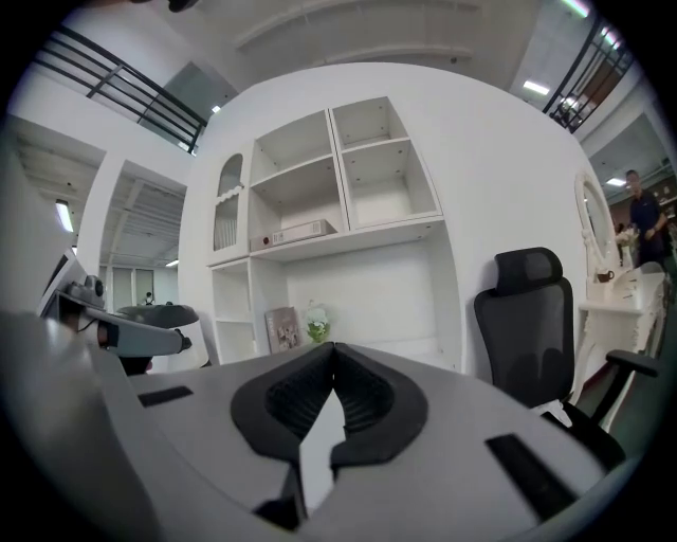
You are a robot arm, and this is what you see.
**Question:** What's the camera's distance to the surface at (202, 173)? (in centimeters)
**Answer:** The surface at (202, 173) sits about 119.4cm away.

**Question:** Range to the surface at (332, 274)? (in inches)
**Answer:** 29.7in from the camera.

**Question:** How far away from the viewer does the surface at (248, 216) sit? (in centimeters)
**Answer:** Roughly 60.5cm from the viewpoint.

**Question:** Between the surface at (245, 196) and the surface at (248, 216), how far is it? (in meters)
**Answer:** Roughly 0.103m.

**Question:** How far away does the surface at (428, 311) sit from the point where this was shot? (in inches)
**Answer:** Close to 24.5in.

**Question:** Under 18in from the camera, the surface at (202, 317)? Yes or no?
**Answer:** no

